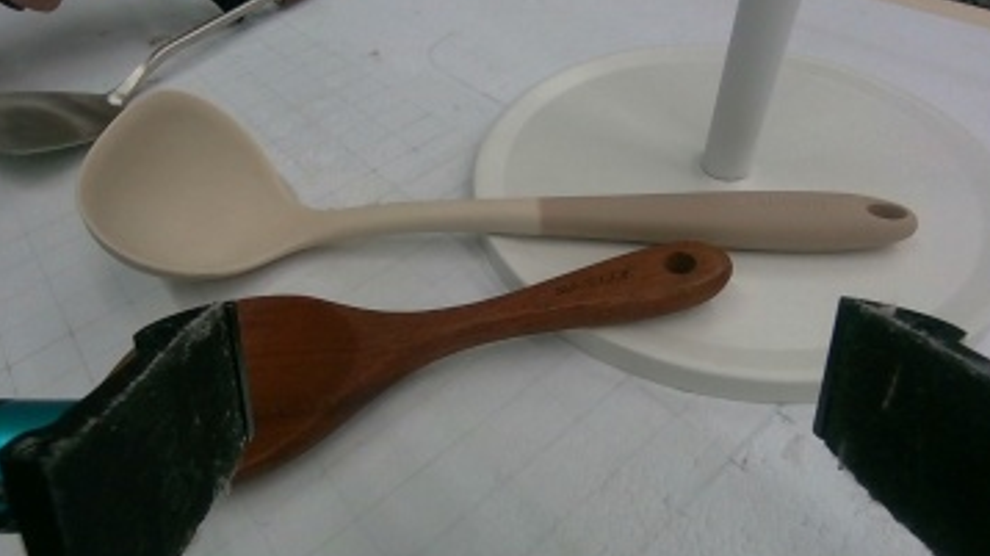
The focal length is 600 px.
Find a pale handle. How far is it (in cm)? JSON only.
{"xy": [792, 222], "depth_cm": 20.7}
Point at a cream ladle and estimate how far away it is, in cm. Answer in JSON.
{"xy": [192, 208], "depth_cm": 23.9}
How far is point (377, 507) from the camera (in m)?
0.178
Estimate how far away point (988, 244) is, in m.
0.210
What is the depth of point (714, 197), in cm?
21.6
